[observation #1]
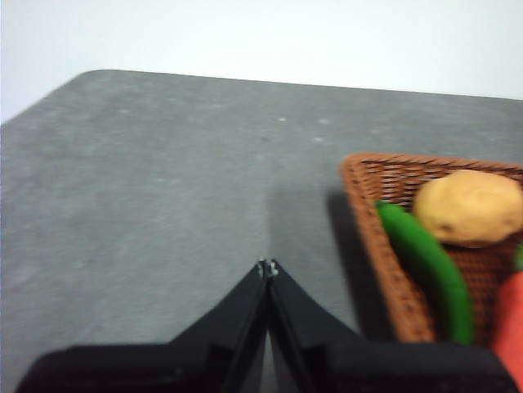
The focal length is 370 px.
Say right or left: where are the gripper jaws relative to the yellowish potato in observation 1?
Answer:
Left.
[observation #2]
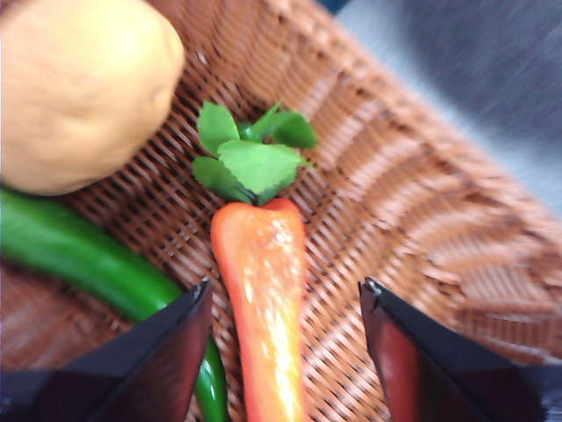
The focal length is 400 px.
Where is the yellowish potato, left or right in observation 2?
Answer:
Left.
